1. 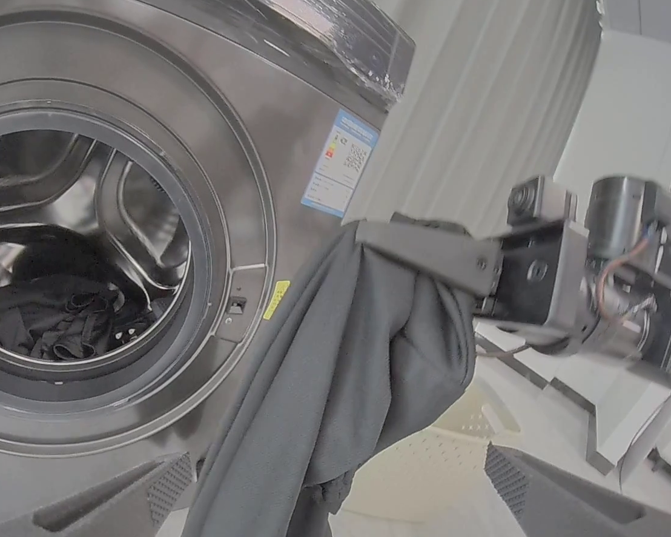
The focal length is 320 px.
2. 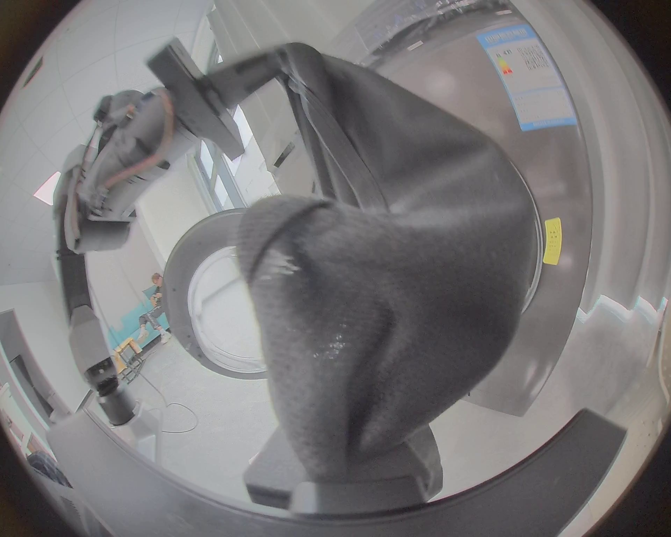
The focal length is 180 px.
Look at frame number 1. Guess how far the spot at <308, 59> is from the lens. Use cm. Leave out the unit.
26.4
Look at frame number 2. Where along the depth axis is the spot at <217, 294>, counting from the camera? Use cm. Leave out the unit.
36.8
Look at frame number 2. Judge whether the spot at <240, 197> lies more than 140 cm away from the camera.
Yep.
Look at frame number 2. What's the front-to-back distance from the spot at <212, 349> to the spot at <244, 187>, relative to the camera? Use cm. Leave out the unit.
177.6
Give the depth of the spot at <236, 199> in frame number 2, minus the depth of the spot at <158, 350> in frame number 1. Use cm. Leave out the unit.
200.0
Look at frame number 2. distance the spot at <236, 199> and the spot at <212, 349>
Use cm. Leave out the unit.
255.8
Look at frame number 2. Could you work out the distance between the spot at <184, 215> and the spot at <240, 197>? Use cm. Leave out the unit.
161.4
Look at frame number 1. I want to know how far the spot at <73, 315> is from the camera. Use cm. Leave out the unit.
38.9
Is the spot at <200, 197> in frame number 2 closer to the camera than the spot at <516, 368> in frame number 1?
Nope.
